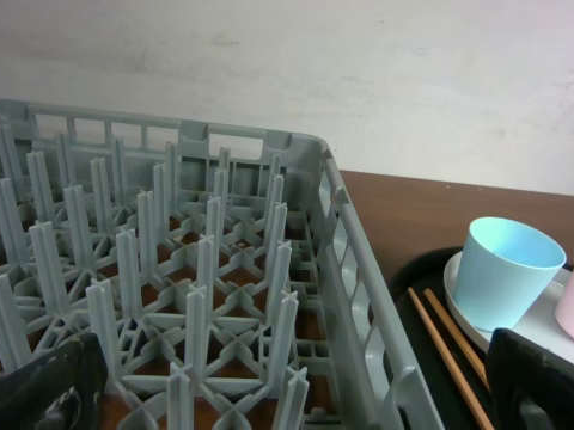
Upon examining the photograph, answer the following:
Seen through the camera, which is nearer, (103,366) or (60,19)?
(103,366)

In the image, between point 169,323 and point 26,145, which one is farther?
point 26,145

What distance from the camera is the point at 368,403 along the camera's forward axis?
0.700 feet

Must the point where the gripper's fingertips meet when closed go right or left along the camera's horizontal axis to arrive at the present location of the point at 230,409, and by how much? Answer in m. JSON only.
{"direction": "left", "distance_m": 0.037}

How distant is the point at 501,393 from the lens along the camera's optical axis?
8.8cm

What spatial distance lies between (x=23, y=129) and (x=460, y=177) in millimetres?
634

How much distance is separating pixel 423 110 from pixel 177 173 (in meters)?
0.39

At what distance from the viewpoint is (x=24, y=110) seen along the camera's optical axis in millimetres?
424

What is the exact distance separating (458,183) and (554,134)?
0.562ft

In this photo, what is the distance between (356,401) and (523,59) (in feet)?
1.88

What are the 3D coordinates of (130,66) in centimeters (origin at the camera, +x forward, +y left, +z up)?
(54.5, 21.7, 20.7)

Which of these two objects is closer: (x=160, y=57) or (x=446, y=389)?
(x=446, y=389)

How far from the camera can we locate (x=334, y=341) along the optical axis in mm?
285

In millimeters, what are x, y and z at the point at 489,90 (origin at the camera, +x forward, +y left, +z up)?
(585, -312, 193)

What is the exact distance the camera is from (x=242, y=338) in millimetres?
289

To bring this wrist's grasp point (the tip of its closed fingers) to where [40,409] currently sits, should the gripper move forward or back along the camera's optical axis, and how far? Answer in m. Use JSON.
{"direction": "back", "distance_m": 0.021}

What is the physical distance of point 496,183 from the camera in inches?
26.45

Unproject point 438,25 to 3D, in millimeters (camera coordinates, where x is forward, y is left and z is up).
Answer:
(535, -212, 266)

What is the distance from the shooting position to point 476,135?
623 mm

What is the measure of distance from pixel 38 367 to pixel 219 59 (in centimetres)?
53.3

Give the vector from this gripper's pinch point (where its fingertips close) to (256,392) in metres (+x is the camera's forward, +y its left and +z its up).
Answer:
(0.162, 0.022, -0.084)

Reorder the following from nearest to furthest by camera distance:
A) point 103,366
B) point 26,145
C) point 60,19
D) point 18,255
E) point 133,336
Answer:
point 103,366 → point 133,336 → point 18,255 → point 26,145 → point 60,19

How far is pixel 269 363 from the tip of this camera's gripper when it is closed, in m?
0.17

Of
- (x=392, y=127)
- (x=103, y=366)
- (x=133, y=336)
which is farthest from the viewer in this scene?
(x=392, y=127)

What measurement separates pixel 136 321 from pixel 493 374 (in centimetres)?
26.0

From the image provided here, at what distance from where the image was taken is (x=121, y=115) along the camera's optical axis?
0.42 meters

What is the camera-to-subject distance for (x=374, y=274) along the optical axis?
0.791 ft
